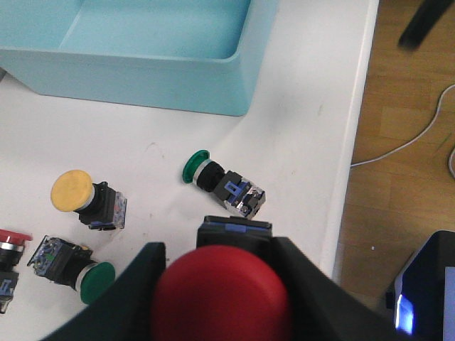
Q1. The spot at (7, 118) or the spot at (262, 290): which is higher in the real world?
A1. The spot at (262, 290) is higher.

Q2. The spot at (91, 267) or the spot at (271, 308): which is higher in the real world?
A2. It's the spot at (271, 308).

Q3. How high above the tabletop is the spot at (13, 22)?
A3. Its height is 68 mm.

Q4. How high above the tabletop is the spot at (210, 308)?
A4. Its height is 240 mm.

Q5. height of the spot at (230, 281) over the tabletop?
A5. Its height is 240 mm.

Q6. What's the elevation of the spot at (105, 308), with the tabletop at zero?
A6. Its height is 256 mm.

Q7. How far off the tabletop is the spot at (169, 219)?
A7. Its height is 0 mm.

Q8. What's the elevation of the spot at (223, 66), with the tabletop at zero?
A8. It's 88 mm up.

